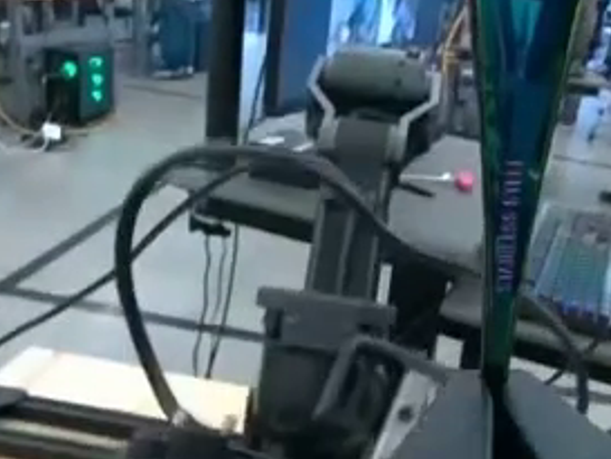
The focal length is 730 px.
(1) How much is the distance from pixel [596, 242] to the shiny utensil handle at [527, 83]? Report lengths in millimetres.
Solution: around 1100 millimeters
(2) Please verify whether the lens is less than 40 millimeters from the shiny utensil handle at [527, 83]. Reply YES or NO.
Solution: NO
(3) Let me know the depth of pixel [596, 242]. Report lengths in millimetres.
Solution: around 1094 millimeters
(4) Which is at a greater distance from the camera, pixel [292, 95] or pixel [191, 444]?
Solution: pixel [292, 95]
